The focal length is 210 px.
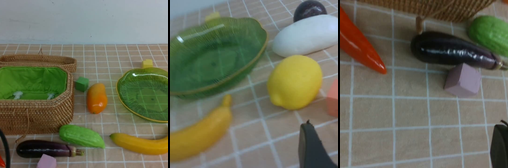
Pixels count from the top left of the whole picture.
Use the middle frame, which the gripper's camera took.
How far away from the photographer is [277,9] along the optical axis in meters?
0.565

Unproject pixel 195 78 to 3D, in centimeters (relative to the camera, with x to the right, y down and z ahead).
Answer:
(-11.7, -1.0, 42.1)

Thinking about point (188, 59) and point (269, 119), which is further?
point (188, 59)

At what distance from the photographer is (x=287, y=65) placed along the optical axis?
275mm

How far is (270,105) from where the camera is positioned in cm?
31.5

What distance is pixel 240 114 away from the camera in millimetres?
319

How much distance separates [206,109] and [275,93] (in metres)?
0.132

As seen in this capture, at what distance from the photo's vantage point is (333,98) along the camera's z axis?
9.84 inches

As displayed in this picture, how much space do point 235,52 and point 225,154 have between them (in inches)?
9.50

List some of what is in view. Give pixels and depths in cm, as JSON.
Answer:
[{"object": "dark round fruit", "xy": [310, 9], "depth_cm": 39.4}, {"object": "plate", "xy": [206, 58], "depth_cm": 46.8}, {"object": "banana", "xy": [180, 138], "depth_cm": 27.7}, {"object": "white radish", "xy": [308, 35], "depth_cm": 35.7}, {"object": "lemon", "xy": [295, 82], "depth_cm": 26.0}]

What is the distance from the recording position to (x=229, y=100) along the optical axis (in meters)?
0.327

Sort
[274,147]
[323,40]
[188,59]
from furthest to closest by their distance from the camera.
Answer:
[188,59], [323,40], [274,147]

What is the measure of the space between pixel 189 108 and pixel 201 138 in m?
0.100

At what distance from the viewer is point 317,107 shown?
0.289 meters

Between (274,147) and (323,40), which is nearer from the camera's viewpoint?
(274,147)

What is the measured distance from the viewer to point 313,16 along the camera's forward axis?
370mm

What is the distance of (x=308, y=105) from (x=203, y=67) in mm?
244

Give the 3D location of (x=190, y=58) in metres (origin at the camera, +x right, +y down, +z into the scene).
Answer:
(-0.145, -0.059, 0.480)
